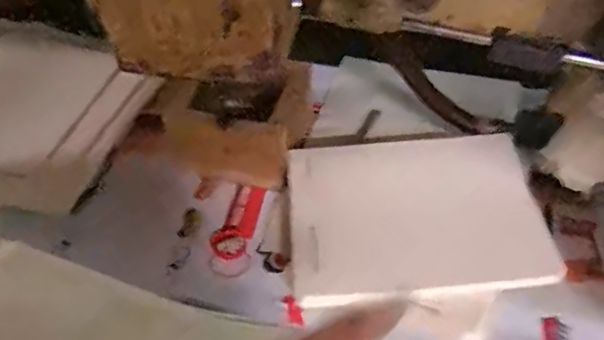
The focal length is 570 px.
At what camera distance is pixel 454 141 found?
0.548 m

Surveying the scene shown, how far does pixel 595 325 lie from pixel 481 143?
7.41 inches

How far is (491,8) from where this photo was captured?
42.7 centimetres

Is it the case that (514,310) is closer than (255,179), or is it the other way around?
(514,310)

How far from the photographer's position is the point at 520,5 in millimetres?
424

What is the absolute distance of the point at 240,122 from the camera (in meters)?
0.577

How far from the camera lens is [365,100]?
0.677 meters

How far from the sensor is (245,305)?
1.668ft

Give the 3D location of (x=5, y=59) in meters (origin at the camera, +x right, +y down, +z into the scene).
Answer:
(-0.329, -0.122, 0.641)

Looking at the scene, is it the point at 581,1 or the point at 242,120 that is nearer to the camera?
the point at 581,1

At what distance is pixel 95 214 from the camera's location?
0.551 meters

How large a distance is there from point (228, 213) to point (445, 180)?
0.214 metres

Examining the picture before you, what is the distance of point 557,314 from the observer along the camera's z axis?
480 mm

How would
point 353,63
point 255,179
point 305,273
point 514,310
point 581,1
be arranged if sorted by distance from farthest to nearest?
point 353,63
point 255,179
point 305,273
point 514,310
point 581,1

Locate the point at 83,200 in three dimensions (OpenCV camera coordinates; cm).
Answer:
(-21.2, 3.0, 55.6)

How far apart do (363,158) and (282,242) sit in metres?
0.114

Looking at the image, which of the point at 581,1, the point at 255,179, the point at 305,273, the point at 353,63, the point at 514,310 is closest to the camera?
the point at 581,1

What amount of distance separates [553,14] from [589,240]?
22.7cm

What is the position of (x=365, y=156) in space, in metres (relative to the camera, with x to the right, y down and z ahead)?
(0.062, -0.013, 0.556)

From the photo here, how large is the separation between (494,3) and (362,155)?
7.57 inches

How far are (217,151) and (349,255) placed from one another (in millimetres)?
172

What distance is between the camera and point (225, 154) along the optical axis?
58.4 centimetres

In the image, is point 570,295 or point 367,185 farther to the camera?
point 367,185
